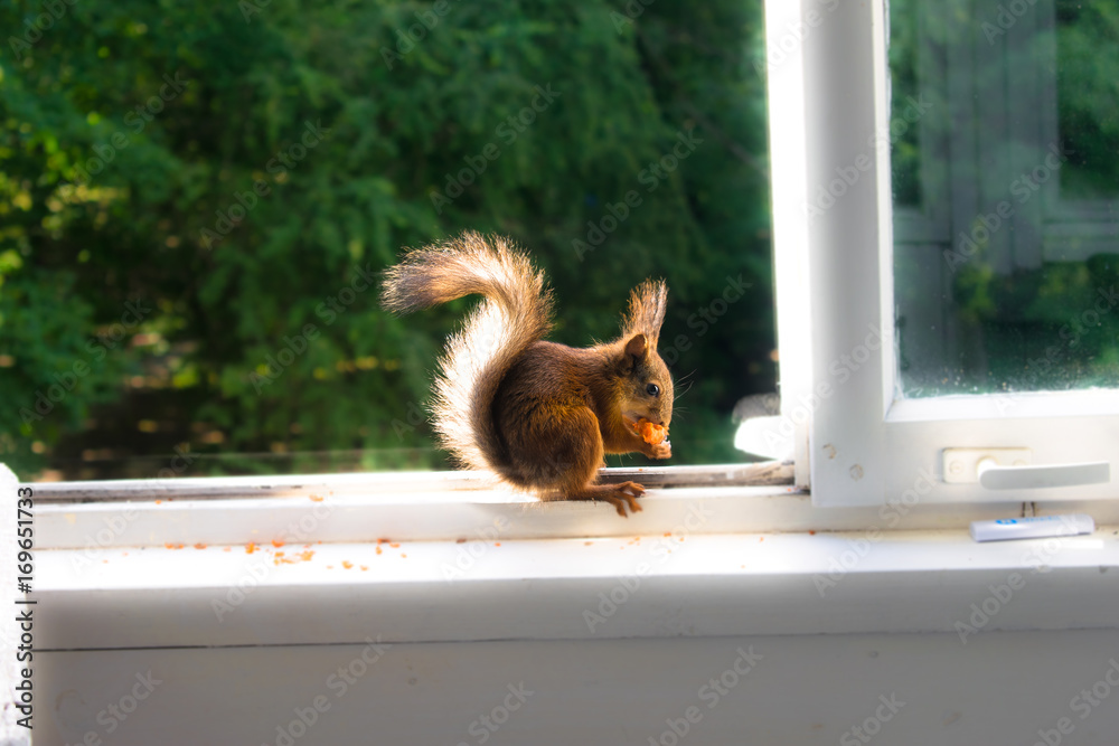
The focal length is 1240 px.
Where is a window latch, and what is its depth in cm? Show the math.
Location: (1017, 469)
Endpoints: (943, 464), (1109, 475)
Size in pixels = sqrt((1109 - 943)**2 + (475 - 464)**2) = 166 px
Real size ~ 13.2 cm
Depth = focal length * real size / size in pixels = 1240 * 13.2 / 166 = 98.6 cm
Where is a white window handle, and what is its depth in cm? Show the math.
Location: (1042, 475)
Endpoints: (979, 477), (1110, 474)
Size in pixels = sqrt((1110 - 979)**2 + (477 - 474)**2) = 131 px
Real size ~ 10.4 cm
Depth = focal length * real size / size in pixels = 1240 * 10.4 / 131 = 98.4 cm
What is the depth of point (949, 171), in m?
1.033
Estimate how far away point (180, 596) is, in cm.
94.6
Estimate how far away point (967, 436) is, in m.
1.009
